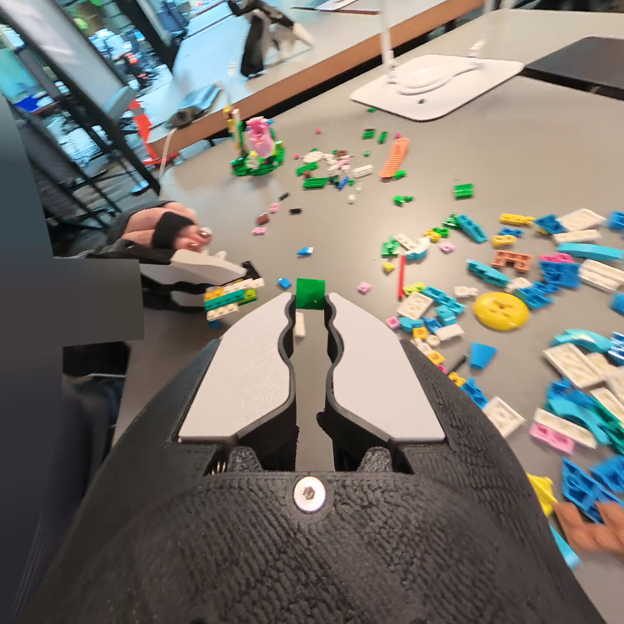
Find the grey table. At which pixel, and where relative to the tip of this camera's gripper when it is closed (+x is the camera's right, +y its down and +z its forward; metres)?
[337,219], offset (0.030, -0.097, 0.160)

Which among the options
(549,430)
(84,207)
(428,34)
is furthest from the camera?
(84,207)

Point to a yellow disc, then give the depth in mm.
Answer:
(500, 310), 183 mm

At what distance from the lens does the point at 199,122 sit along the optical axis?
1.741 feet

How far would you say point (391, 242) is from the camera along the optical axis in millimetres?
244

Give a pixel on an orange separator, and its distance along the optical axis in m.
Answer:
(395, 157), 0.330 m

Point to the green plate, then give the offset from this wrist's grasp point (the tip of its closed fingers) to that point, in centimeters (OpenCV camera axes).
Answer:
[310,293], offset (-0.1, 0.0, 0.1)

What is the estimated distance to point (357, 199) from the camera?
12.38 inches

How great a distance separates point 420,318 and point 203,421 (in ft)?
0.59

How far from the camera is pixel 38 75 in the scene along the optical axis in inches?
79.24

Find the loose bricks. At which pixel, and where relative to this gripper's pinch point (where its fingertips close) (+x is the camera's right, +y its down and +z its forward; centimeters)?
(534, 297), offset (15.8, 0.0, 4.3)

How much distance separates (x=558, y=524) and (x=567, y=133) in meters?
0.35

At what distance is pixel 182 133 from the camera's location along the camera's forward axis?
0.54m

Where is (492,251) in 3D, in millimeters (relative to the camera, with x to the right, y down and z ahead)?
(151, -51, 219)

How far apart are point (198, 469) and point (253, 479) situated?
1.4 centimetres

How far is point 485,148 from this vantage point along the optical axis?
296 mm

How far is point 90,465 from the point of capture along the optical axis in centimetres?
28.4

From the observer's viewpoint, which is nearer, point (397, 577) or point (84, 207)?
point (397, 577)

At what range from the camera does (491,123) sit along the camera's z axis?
0.32 m

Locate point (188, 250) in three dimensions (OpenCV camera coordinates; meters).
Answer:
(-0.100, -0.050, 0.212)

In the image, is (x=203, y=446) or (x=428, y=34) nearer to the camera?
(x=203, y=446)

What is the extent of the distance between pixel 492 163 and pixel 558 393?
247 millimetres

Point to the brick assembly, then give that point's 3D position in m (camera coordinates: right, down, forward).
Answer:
(233, 297), at (-0.062, -0.012, 0.205)
